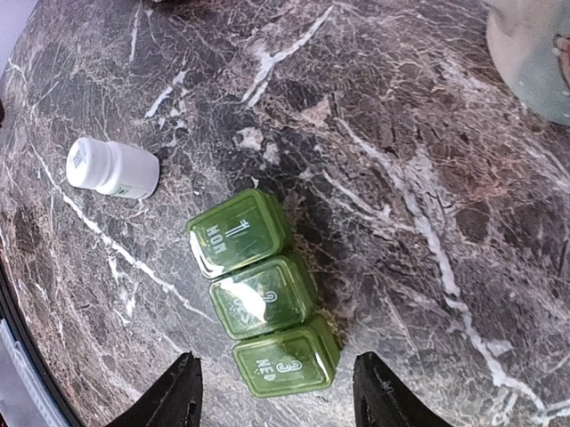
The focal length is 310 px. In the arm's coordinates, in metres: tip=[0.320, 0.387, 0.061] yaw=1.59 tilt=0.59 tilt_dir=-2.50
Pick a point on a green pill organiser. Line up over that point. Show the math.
Green pill organiser: pixel (265, 298)
Spot straight below the gripper: (296, 347)
Gap right in the image ≈ -0.014 m
Gap up in the image ≈ 0.019 m
Image right, in the arm's axes = (cos(yaw), sin(yaw)) = (cos(1.59), sin(1.59)) = (-0.019, 1.000)
Image up, in the arm's axes = (-sin(yaw), cos(yaw)) = (-1.000, -0.019)
Move = gap right × image right + gap up × image up = -0.014 × (-0.019, 1.000) + 0.019 × (-1.000, -0.019) = (-0.019, -0.014) m
Goal = tip + move = (0.320, 0.387) + (-0.019, -0.014) = (0.301, 0.373) m
Length of the move = √((-0.019)² + (-0.014)²) = 0.024 m
Lined up to begin with (within 0.02 m)? 0.024 ≥ 0.02, so no
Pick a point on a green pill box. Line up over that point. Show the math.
Green pill box: pixel (244, 230)
Spot straight below the gripper: (296, 347)
Gap right in the image ≈ -0.022 m
Gap up in the image ≈ 0.045 m
Image right, in the arm's axes = (cos(yaw), sin(yaw)) = (cos(1.59), sin(1.59)) = (-0.019, 1.000)
Image up, in the arm's axes = (-sin(yaw), cos(yaw)) = (-1.000, -0.019)
Move = gap right × image right + gap up × image up = -0.022 × (-0.019, 1.000) + 0.045 × (-1.000, -0.019) = (-0.045, -0.023) m
Goal = tip + move = (0.320, 0.387) + (-0.045, -0.023) = (0.275, 0.364) m
Length of the move = √((-0.045)² + (-0.023)²) = 0.051 m
Lined up to begin with (within 0.02 m)? 0.051 ≥ 0.02, so no
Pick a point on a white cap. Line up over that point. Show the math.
White cap: pixel (87, 166)
Spot straight below the gripper: (296, 347)
Gap right in the image ≈ -0.096 m
Gap up in the image ≈ 0.076 m
Image right, in the arm's axes = (cos(yaw), sin(yaw)) = (cos(1.59), sin(1.59)) = (-0.019, 1.000)
Image up, in the arm's axes = (-sin(yaw), cos(yaw)) = (-1.000, -0.019)
Move = gap right × image right + gap up × image up = -0.096 × (-0.019, 1.000) + 0.076 × (-1.000, -0.019) = (-0.074, -0.097) m
Goal = tip + move = (0.320, 0.387) + (-0.074, -0.097) = (0.246, 0.290) m
Length of the move = √((-0.074)² + (-0.097)²) = 0.122 m
Lined up to begin with (within 0.02 m)? 0.122 ≥ 0.02, so no
